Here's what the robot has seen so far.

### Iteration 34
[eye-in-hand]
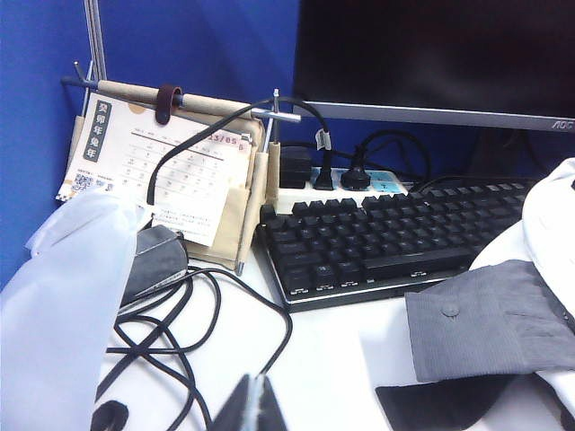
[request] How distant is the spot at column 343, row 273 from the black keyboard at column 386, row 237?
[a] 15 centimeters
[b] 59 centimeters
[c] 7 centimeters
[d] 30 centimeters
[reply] c

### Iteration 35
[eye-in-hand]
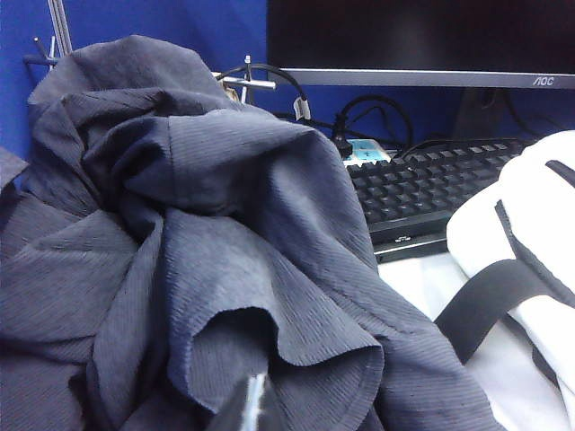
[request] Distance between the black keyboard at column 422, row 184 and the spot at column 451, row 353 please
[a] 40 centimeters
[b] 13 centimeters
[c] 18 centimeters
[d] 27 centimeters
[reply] d
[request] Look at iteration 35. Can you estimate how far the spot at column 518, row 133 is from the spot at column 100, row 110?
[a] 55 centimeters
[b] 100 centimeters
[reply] a
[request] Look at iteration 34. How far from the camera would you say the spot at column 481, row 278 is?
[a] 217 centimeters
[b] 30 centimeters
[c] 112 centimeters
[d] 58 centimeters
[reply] b
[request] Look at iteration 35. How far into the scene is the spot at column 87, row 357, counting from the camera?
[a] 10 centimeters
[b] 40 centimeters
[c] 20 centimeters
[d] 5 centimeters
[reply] c
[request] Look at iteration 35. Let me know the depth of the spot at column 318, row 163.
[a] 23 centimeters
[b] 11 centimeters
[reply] a
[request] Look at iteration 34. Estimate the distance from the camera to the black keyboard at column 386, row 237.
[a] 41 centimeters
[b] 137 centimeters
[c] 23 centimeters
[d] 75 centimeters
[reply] a
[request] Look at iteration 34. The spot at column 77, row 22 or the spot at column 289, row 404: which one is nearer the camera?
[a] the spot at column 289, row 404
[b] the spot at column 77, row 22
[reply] a
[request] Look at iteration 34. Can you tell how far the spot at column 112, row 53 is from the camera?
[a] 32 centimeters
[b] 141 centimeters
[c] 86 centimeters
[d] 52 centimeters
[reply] d
